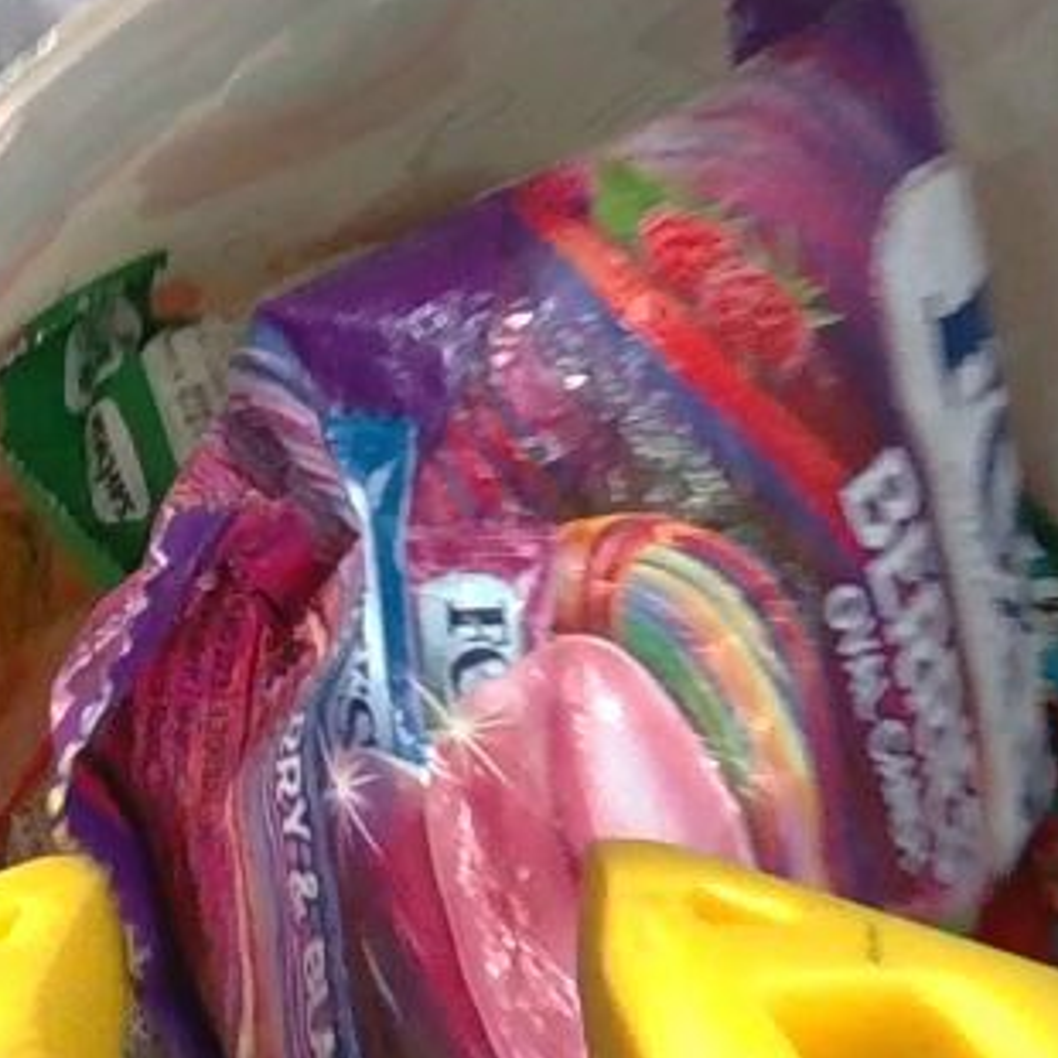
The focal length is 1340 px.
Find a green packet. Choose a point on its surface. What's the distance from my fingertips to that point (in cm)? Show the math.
Where the fingertips would meet: pixel (357, 912), depth ≈ 9.3 cm
Green packet: pixel (107, 390), depth ≈ 18.7 cm
Forward = object depth − fingertip depth = 18.7 − 9.3 = 9.4 cm
Right of the fingertips ≈ -3.4 cm
Down from the fingertips ≈ -3.8 cm
Straight-line distance = √(forward² + right² + down²) = √(9.4² + (-3.4)² + (-3.8)²) = 10.7 cm
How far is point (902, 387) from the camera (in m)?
0.140
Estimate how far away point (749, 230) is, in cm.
13.7
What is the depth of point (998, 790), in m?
0.154
